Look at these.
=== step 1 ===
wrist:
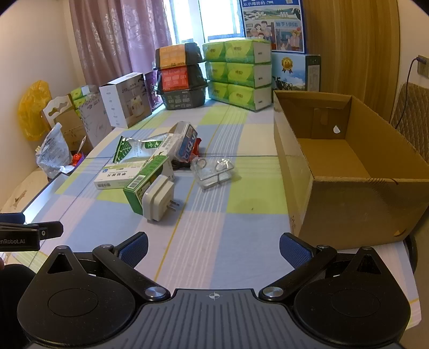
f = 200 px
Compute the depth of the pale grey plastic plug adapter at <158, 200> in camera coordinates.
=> approximately 0.29 m
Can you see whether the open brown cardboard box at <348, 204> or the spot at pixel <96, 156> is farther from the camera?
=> the spot at pixel <96, 156>
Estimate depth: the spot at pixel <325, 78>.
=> approximately 0.65 m
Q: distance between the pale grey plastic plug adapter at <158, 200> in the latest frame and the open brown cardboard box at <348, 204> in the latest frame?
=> approximately 0.25 m
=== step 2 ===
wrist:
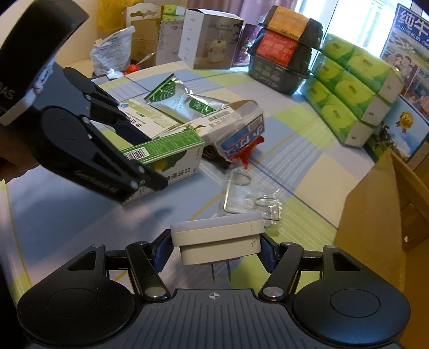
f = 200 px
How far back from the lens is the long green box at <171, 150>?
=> approximately 0.22 m
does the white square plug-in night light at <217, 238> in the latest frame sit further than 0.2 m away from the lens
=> no
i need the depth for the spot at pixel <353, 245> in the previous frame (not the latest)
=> approximately 0.23 m
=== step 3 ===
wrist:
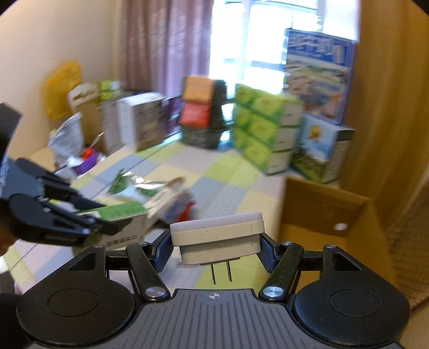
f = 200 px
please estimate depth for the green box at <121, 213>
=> approximately 0.24 m
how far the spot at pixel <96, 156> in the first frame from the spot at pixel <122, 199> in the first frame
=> approximately 0.28 m
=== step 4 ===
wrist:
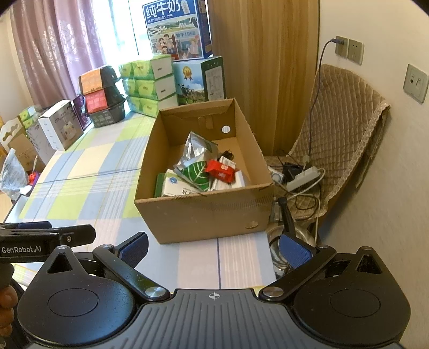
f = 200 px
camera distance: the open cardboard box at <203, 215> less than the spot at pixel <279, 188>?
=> yes
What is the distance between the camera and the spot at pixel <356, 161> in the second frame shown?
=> approximately 0.40 m
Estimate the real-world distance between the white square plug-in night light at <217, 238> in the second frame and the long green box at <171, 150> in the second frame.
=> approximately 0.14 m
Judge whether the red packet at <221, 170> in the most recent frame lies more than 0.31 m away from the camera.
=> yes
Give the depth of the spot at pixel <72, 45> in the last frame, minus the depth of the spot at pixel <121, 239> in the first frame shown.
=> 0.76 m
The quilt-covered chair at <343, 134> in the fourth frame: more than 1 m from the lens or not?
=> no
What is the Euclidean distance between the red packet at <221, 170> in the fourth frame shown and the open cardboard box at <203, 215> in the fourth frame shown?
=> approximately 0.11 m
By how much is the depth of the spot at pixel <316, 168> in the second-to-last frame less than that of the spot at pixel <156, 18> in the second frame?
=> 0.49 m
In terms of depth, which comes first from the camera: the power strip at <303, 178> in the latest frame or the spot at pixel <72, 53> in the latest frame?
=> the power strip at <303, 178> in the latest frame
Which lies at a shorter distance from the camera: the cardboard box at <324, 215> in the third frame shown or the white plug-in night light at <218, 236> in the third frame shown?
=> the white plug-in night light
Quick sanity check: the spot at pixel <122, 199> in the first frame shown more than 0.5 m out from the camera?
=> no
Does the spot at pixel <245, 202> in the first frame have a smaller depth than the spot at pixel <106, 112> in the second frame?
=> no
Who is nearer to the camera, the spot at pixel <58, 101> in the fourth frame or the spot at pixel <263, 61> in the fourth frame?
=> the spot at pixel <263, 61> in the fourth frame
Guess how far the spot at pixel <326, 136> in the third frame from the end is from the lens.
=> approximately 0.43 m
